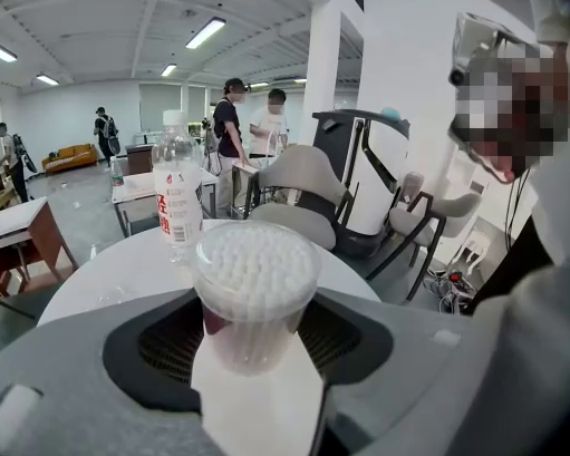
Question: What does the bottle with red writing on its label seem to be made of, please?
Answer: It seems to be made of clear plastic.

Question: What's the z-distance of pixel <326, 168> from the camera? Reply in plain English.
Answer: In this image, the depth of pixel <326, 168> is roughly 0.93 m.

Question: farther from camera: the cotton swab container @ <257, 283> than pixel <151, 145>?
Answer: no

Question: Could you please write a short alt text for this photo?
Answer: A gripper's view of a tub of cotton swabs and a bottle at a round white table, with people and chairs in a large room behind.

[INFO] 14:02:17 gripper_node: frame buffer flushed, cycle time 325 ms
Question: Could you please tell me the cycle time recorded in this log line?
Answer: The recorded cycle time is 325 ms.

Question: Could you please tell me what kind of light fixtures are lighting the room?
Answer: Bright ceiling strip lights

